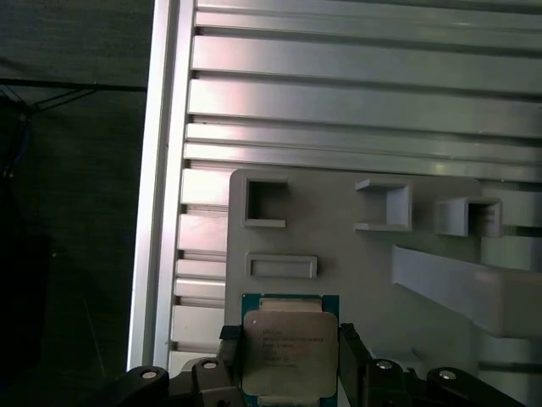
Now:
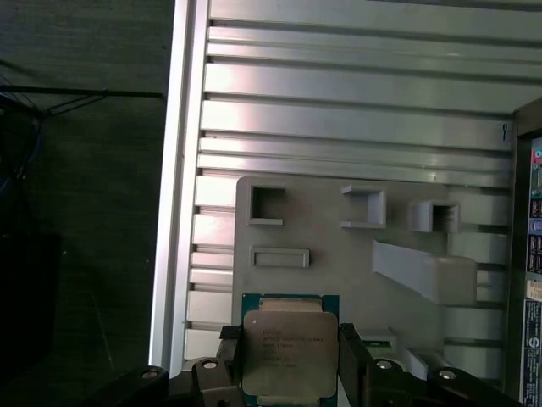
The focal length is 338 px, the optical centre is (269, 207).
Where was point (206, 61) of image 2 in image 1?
[194, 33]
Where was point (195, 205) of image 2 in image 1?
[181, 203]
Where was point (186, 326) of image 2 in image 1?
[170, 348]
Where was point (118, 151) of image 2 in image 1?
[110, 148]
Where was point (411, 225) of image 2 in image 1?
[438, 228]
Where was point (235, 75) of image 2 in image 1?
[228, 49]
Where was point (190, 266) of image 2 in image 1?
[175, 276]
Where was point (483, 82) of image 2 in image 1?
[522, 57]
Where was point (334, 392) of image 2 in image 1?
on the gripper
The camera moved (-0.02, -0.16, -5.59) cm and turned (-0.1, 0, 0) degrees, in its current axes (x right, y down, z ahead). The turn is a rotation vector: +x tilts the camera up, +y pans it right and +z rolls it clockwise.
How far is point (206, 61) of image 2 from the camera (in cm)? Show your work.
Same point in image 1: (194, 33)
Lens distortion: small
Corrected for the turn = (194, 33) rotated by (0.1, 0, 0) degrees = (194, 32)
Parallax in y = 32 − 61 = -29 px
Pixels from centre = 32 − 207 = -175 px
Depth = (focal length × move down − pixels from centre × move ahead) / parallax = (338 × (-0.16) − (-175) × (-5.59)) / (-29) = (-54.08 − 978.25) / (-29) = -1032.33 / (-29) = 35.6 cm
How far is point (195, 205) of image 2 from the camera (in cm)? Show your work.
Same point in image 1: (181, 203)
Lens distortion: small
Corrected for the turn = (181, 203) rotated by (0.1, 0, 0) degrees = (181, 202)
Parallax in x = 181 − 195 = -14 px
Pixels from centre = 181 − 269 = -88 px
Depth = (focal length × move right − pixels from centre × move ahead) / parallax = (338 × (-0.02) − (-88) × (-5.59)) / (-14) = (-6.76 − 491.92) / (-14) = -498.68 / (-14) = 35.6 cm
